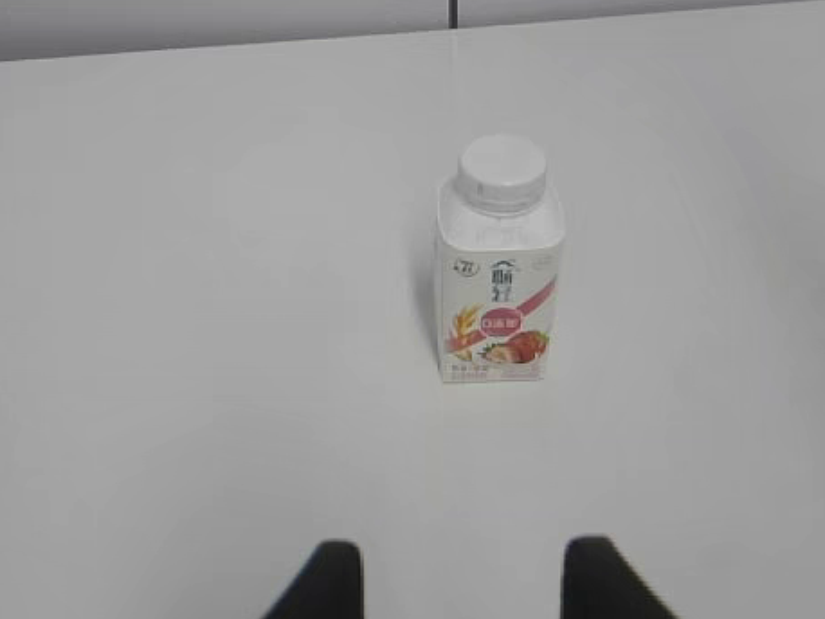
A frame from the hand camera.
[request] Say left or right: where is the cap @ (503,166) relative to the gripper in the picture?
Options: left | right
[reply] right
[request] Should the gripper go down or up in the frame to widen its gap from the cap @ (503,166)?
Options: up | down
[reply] down
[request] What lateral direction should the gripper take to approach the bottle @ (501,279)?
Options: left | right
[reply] right
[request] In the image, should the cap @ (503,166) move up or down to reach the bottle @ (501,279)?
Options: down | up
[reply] down
